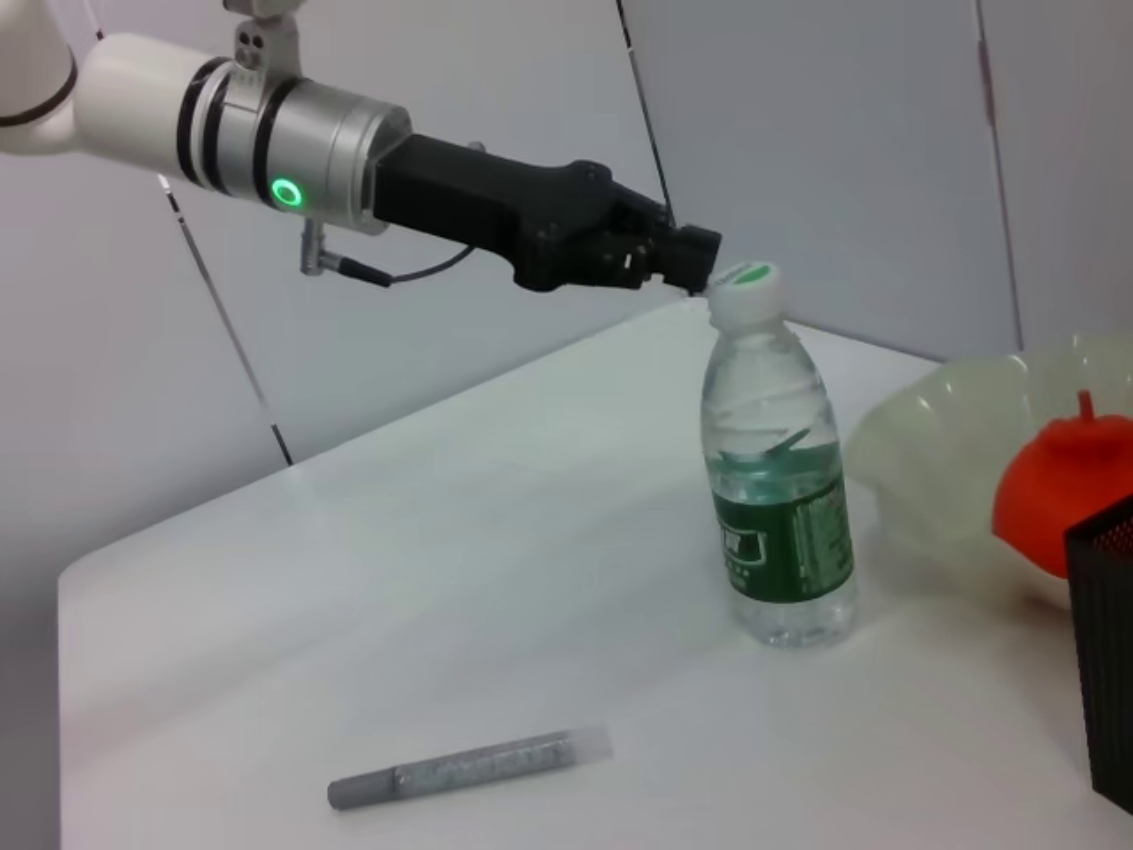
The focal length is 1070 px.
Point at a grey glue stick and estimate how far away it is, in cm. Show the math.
Pixel: (470, 764)
Edges: (328, 798), (607, 741)
Size in the image = √((607 − 328)² + (798 − 741)²) = 285 px
Real size ≈ 12.9 cm
Depth = focal length × real size / size in the image = 1070 × 12.9 / 285 = 48.4 cm
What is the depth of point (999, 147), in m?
0.610
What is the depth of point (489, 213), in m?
0.452
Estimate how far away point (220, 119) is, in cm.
44.9
